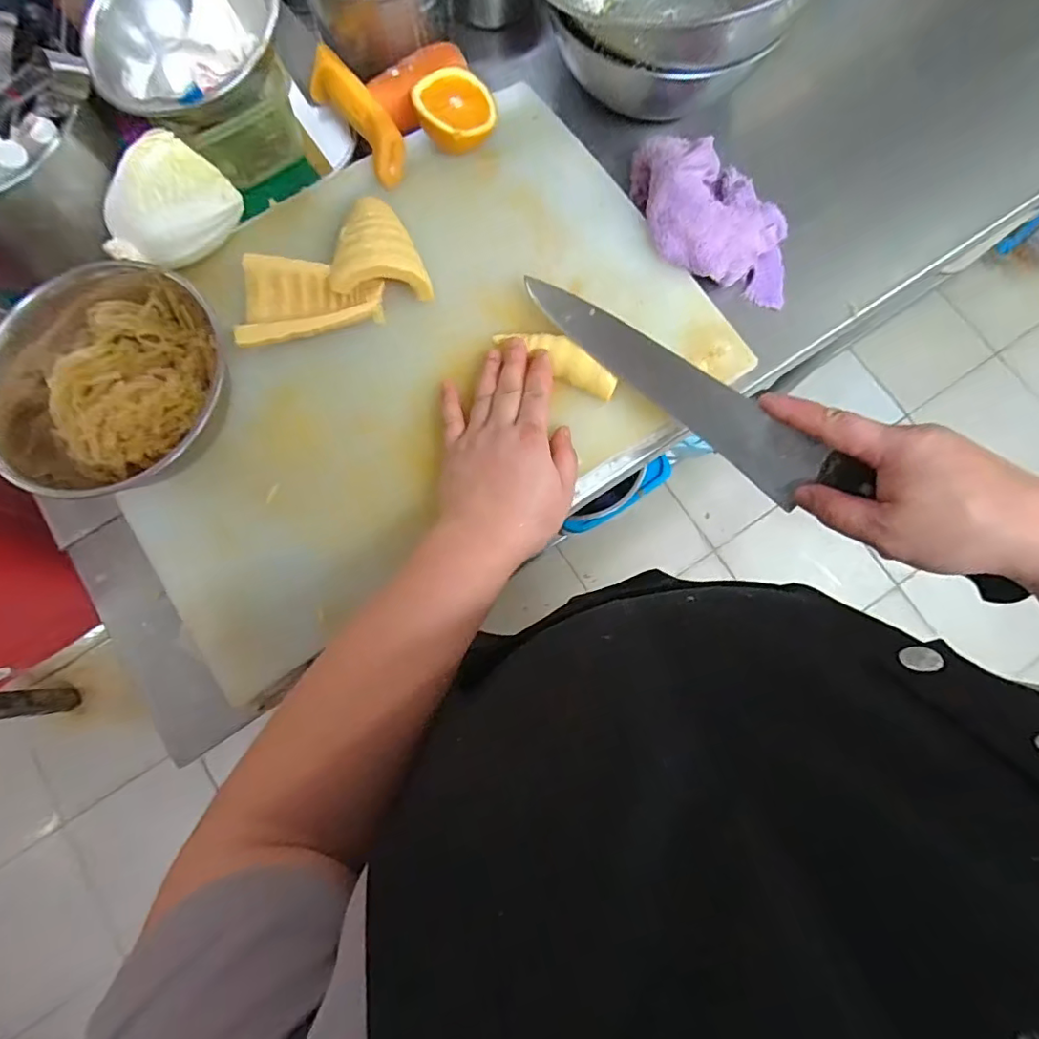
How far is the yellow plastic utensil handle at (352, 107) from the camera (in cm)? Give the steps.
Opposite edges: (314, 61), (403, 171)
Actual size: about 12.4 cm
Apparent size = sqrt((403 - 314)^2 + (171 - 61)^2) = 141 px
Focal length: about 550 px
Distance = focal length * actual size / apparent size = 550 * 12.4 / 141 = 48.4 cm
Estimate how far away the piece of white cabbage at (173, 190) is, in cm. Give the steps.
Opposite edges: (103, 203), (243, 203)
Actual size: about 11.0 cm
Apparent size = 243 - 103 = 140 px
Distance = focal length * actual size / apparent size = 550 * 11.0 / 140 = 43.2 cm
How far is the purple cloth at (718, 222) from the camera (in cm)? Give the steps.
Opposite edges: (638, 147), (784, 301)
Actual size: about 18.1 cm
Apparent size = sqrt((784 - 638)^2 + (301 - 147)^2) = 212 px
Distance = focal length * actual size / apparent size = 550 * 18.1 / 212 = 47.0 cm
